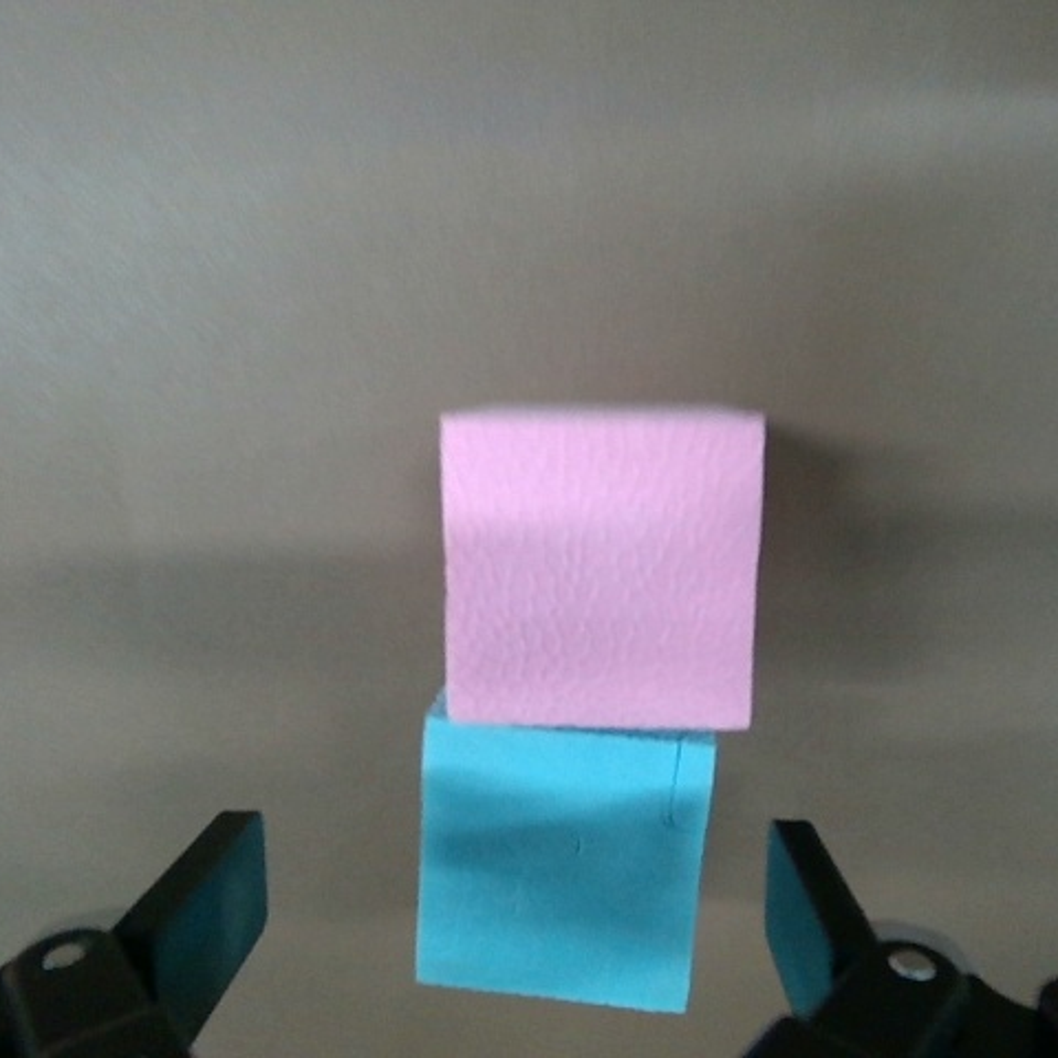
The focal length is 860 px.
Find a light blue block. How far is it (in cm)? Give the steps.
Pixel: (560, 832)
Edges: (425, 840), (698, 874)
Size in pixels = √((698 - 425)² + (874 - 840)²) = 275 px
Actual size ≈ 5.5 cm
Distance = focal length · actual size / size in pixels = 860 · 5.5 / 275 = 17.2 cm
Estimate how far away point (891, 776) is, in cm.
22.6
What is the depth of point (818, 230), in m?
0.203
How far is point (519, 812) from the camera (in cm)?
16.9
